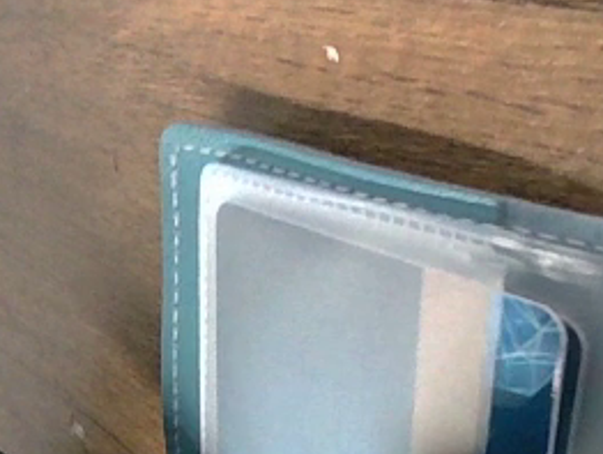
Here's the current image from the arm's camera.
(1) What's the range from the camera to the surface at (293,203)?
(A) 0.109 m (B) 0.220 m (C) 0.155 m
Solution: A
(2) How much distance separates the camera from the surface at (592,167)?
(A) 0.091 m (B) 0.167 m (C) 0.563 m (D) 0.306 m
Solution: A
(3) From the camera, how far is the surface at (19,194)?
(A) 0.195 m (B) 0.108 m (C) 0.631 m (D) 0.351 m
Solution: A
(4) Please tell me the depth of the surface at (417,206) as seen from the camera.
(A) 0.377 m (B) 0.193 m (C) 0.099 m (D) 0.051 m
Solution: C
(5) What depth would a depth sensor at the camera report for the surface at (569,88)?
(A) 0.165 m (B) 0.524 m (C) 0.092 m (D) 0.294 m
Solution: C
